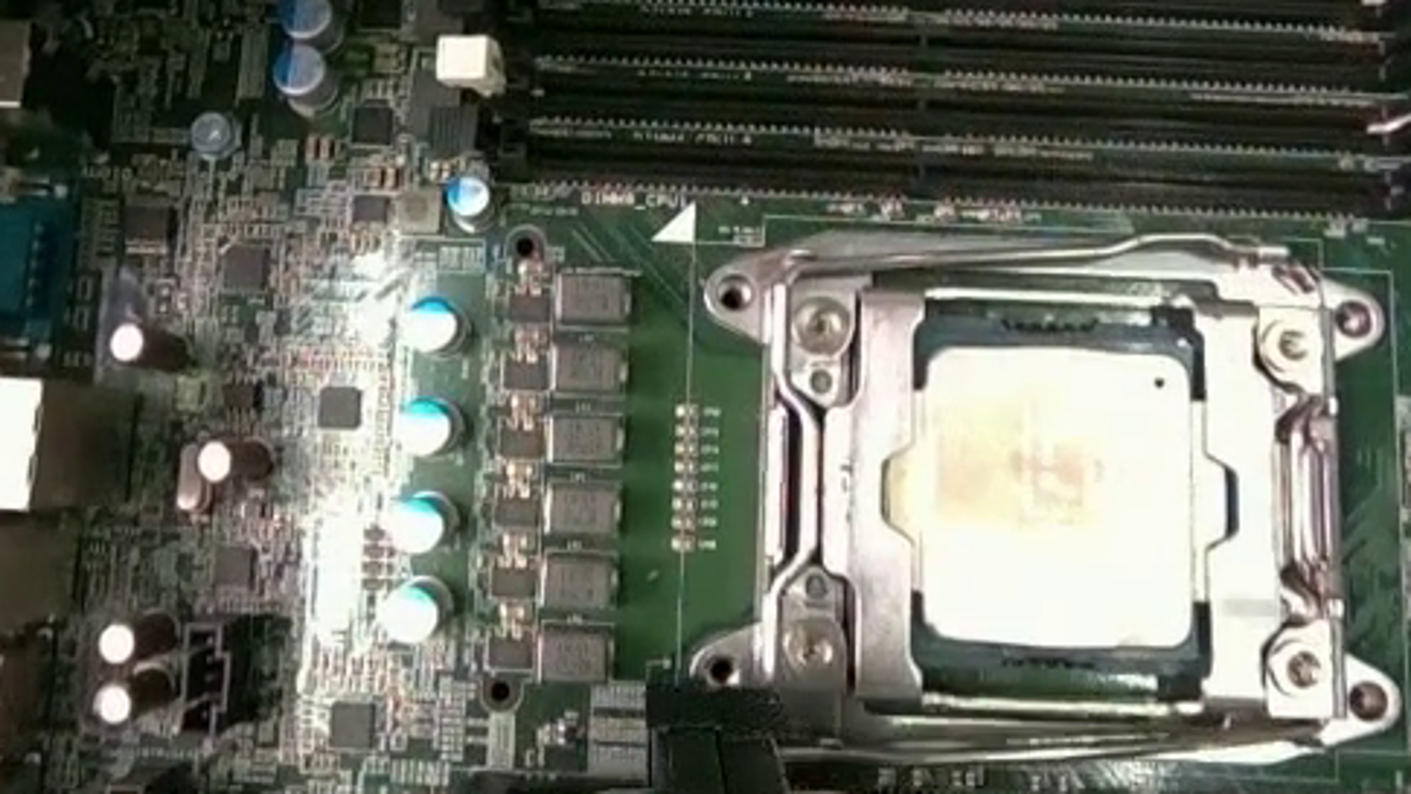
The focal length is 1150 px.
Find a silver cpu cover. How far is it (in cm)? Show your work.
Position in the image: (1048, 455)
Opposite edges: (765, 495), (1338, 499)
Size in the image = sqrt((1338 - 765)^2 + (499 - 495)^2) = 573 px
True size ≈ 8.3 cm
Distance from the camera = focal length * true size / size in the image = 1150 * 8.3 / 573 = 16.7 cm
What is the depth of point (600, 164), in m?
0.177
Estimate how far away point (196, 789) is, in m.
0.166
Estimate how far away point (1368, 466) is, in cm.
17.2
